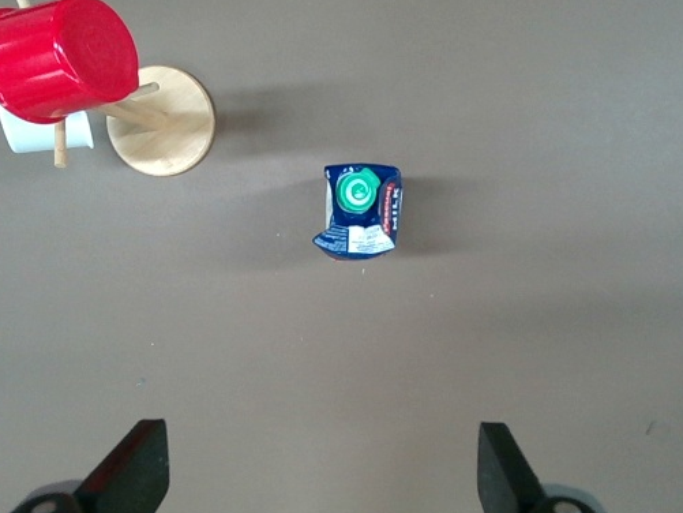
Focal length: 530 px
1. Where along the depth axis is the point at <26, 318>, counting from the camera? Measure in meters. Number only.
0.661
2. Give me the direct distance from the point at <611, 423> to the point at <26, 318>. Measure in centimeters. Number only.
72.9
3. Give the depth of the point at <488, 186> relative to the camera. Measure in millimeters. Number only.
604
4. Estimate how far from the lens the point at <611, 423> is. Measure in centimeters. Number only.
62.9
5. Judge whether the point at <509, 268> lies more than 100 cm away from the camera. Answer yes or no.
No.
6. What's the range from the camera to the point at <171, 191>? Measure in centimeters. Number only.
63.0
